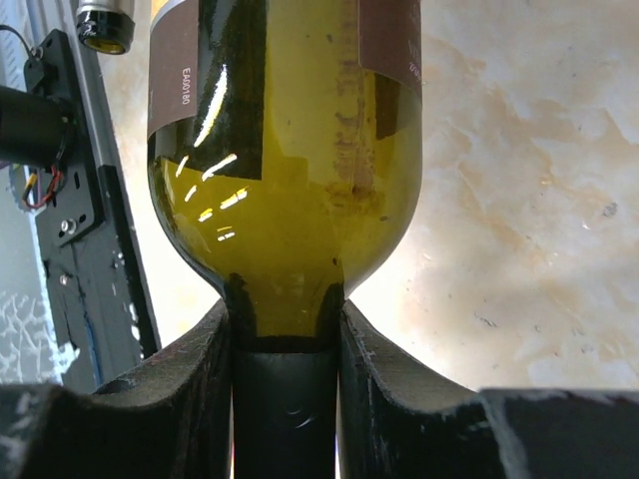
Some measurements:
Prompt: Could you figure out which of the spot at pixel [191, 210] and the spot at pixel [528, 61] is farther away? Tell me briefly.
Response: The spot at pixel [528, 61], I'd say.

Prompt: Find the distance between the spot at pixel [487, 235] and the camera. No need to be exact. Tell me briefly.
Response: About 205 mm from the camera.

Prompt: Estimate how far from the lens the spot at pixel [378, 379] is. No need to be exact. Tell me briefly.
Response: The depth is 77 mm.

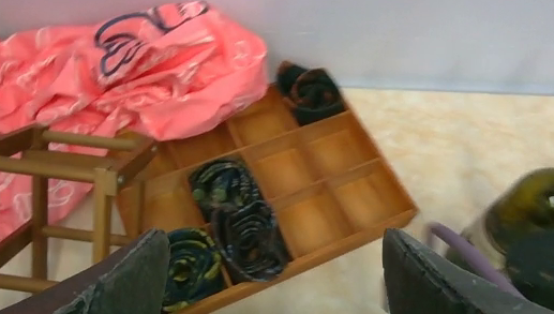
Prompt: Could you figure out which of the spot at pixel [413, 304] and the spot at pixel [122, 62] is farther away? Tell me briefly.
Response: The spot at pixel [122, 62], I'd say.

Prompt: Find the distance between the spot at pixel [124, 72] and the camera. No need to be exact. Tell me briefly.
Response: About 551 mm from the camera.

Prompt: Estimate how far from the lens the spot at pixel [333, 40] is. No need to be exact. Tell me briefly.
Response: The depth is 691 mm.

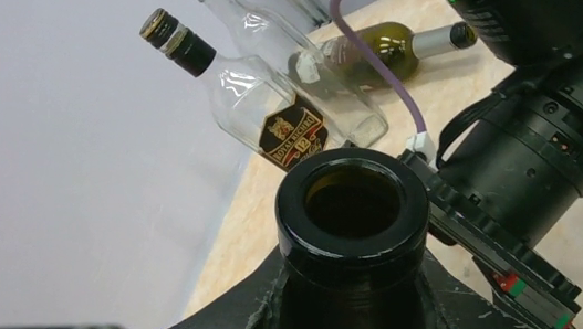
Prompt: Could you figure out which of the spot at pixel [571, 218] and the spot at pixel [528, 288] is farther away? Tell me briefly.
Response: The spot at pixel [571, 218], I'd say.

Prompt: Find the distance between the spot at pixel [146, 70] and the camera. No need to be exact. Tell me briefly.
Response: About 730 mm from the camera.

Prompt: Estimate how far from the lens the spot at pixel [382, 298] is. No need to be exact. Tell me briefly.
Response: The depth is 89 mm.

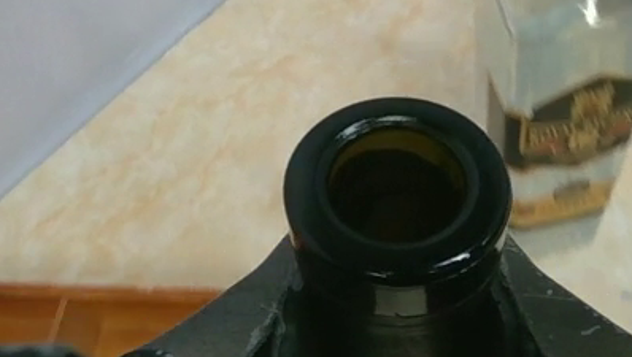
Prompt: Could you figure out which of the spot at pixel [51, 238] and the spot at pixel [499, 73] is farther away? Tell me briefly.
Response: The spot at pixel [51, 238], I'd say.

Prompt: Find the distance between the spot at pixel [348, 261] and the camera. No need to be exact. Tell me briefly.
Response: About 86 mm from the camera.

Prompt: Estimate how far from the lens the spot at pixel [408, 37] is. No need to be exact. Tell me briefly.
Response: The depth is 491 mm.

